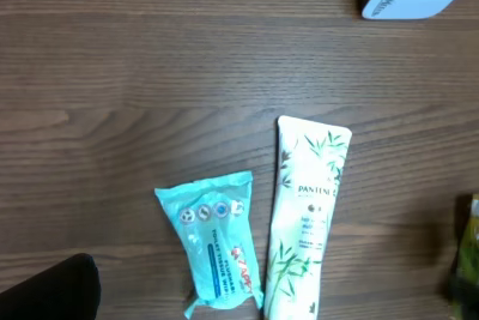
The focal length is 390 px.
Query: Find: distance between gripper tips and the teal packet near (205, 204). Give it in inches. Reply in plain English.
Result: Measured at the fingertips, my distance to the teal packet near (205, 204) is 10.3 in.
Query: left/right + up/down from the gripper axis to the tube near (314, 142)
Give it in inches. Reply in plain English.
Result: The in-plane displacement from the gripper axis to the tube near (314, 142) amounts to 0.7 in to the right and 3.7 in down.
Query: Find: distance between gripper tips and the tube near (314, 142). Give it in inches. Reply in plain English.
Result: Measured at the fingertips, my distance to the tube near (314, 142) is 11.1 in.
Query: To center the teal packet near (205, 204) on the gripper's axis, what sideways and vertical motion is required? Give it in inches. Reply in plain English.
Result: In gripper coordinates, pointing the fingers straight at the teal packet near (205, 204) calls for a shift of 3.2 in to the left and 5.2 in down.
